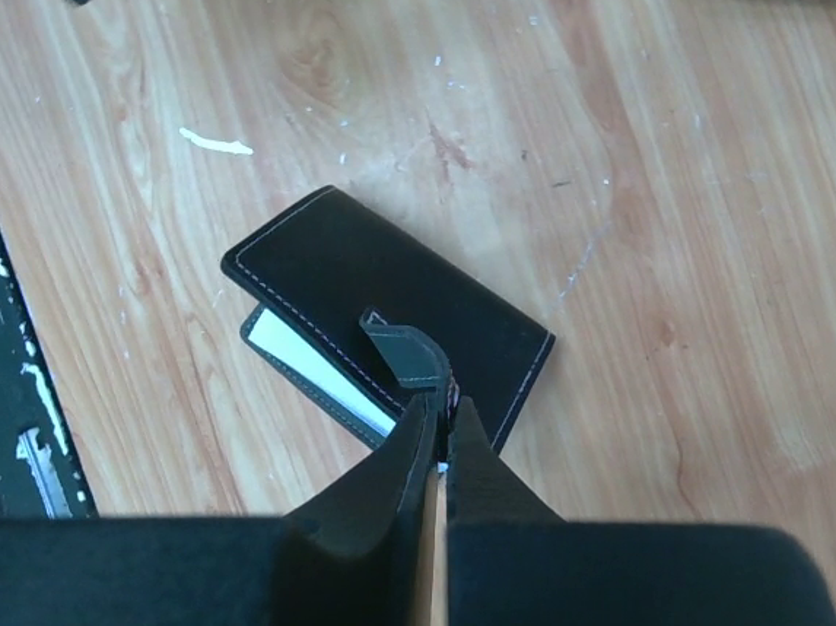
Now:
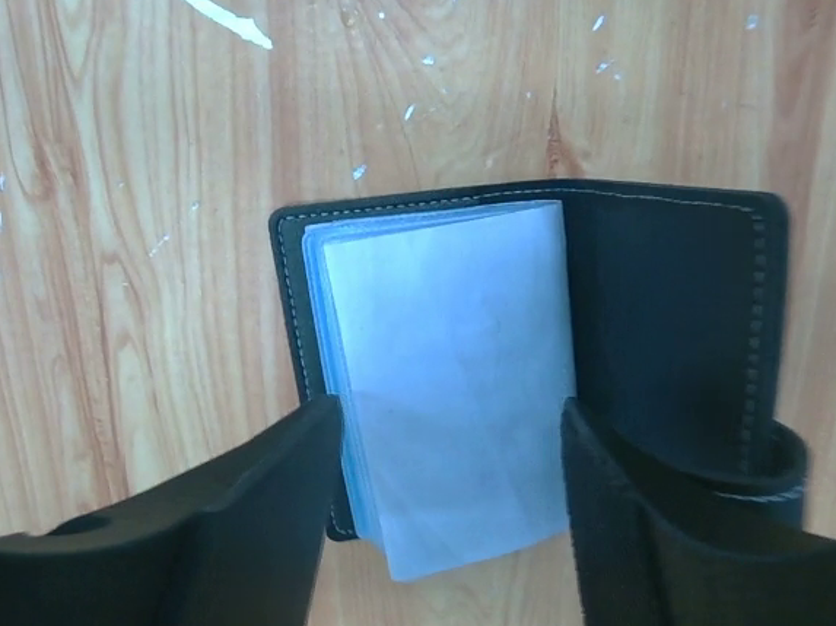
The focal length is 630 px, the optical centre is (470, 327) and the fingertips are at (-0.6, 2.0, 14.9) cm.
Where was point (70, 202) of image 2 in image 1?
[160, 289]
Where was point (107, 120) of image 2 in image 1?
[171, 230]
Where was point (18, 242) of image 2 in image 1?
[135, 327]
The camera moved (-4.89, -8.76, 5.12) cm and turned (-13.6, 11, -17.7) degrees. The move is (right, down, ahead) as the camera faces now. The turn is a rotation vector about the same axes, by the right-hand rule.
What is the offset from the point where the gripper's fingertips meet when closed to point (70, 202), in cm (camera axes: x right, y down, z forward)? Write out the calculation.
Match in image 1: (160, 289)
Lens distortion: small
Without the rotation = (160, 289) rotated by (13.6, -11, 17.7) degrees = (23, -14)
Disparity in y = -14 - 202 = -216 px
Pixels from centre = -14 - 327 = -341 px
Depth = (focal length × move down - pixels from centre × move ahead) / disparity = (630 × (-8.76) - (-341) × 5.12) / (-216) = (-5518.8 - (-1745.92)) / (-216) = -3772.88 / (-216) = 17.5 cm
Right of the camera = (x - centre x) × depth / focal length = (70 - 470) × 17.5 / 630 = -11.1 cm
Down from the camera = (y - centre y) × depth / focal length = (202 - 327) × 17.5 / 630 = -3.5 cm
From the fingertips = (right, down, depth) - fingertips = (-11.1, -3.5, 17.5) - (-0.6, 2.0, 14.9) = (-10.5, -5.5, 2.6) cm
Would closing now pinch that exact spot? no
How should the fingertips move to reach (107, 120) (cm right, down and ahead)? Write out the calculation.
Match in image 1: (171, 230)
Lens distortion: small
Without the rotation = (171, 230) rotated by (13.6, -11, 17.7) degrees = (51, -84)
Disparity in y = -84 - 120 = -204 px
Pixels from centre = -84 - 327 = -411 px
Depth = (focal length × move down - pixels from centre × move ahead) / disparity = (630 × (-8.76) - (-411) × 5.12) / (-204) = (-5518.8 - (-2104.32)) / (-204) = -3414.48 / (-204) = 16.7 cm
Right of the camera = (x - centre x) × depth / focal length = (107 - 470) × 16.7 / 630 = -9.6 cm
Down from the camera = (y - centre y) × depth / focal length = (120 - 327) × 16.7 / 630 = -5.5 cm
From the fingertips = (right, down, depth) - fingertips = (-9.6, -5.5, 16.7) - (-0.6, 2.0, 14.9) = (-9.0, -7.5, 1.8) cm
Would closing now pinch that exact spot? no
